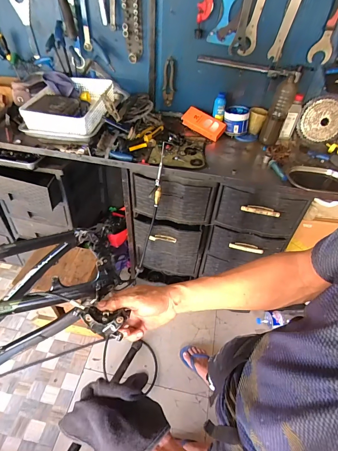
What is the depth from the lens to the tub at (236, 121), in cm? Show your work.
Edges: (235, 105), (235, 136)
True size across the line of sight: about 13.2 cm
Size in the image = 136 - 105 = 31 px
Focal length: about 270 px
Depth = focal length * true size / size in the image = 270 * 13.2 / 31 = 115.0 cm
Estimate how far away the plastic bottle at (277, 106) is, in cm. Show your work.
Edges: (293, 74), (265, 145)
True size across the line of sight: about 29.7 cm
Size in the image = sqrt((293 - 265)^2 + (145 - 74)^2) = 76 px
Depth = focal length * true size / size in the image = 270 * 29.7 / 76 = 105.5 cm
